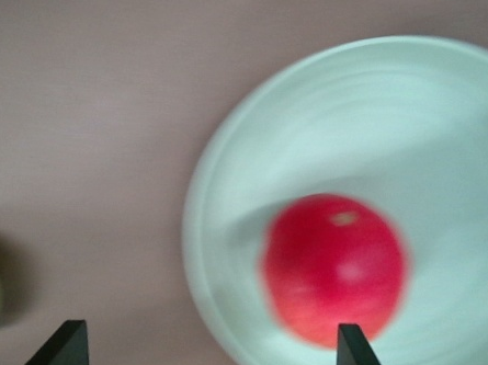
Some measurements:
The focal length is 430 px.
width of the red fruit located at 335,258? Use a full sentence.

The real-world width of the red fruit located at 335,258 is close to 7.6 cm.

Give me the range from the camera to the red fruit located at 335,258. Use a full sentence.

The camera's distance to the red fruit located at 335,258 comes out to 21.6 cm.

